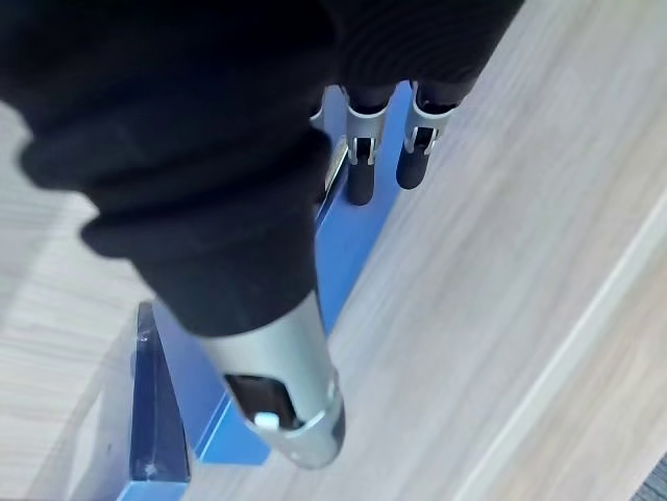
- depth gap the spot at (x=203, y=343) vs the spot at (x=109, y=129): 23 millimeters
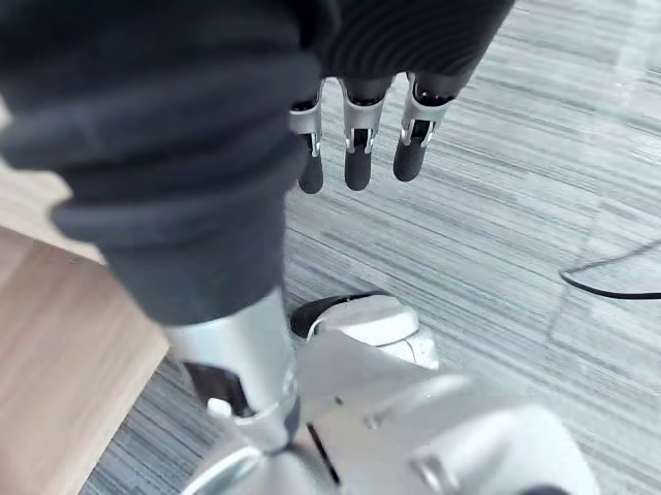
- depth gap the spot at (x=574, y=97) vs the spot at (x=152, y=194): 620 millimeters
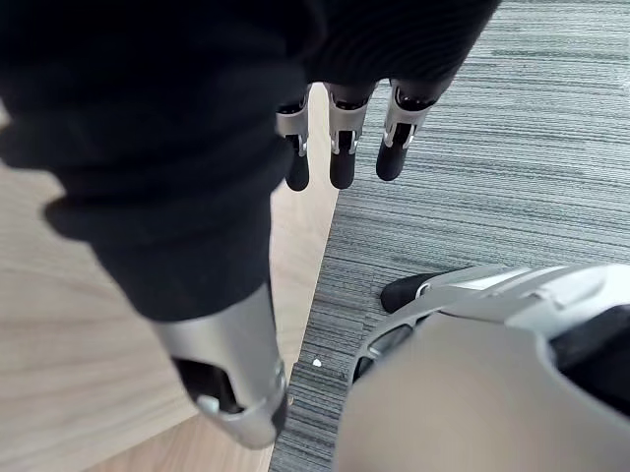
- depth gap the spot at (x=527, y=225) vs the spot at (x=590, y=431): 489 millimeters
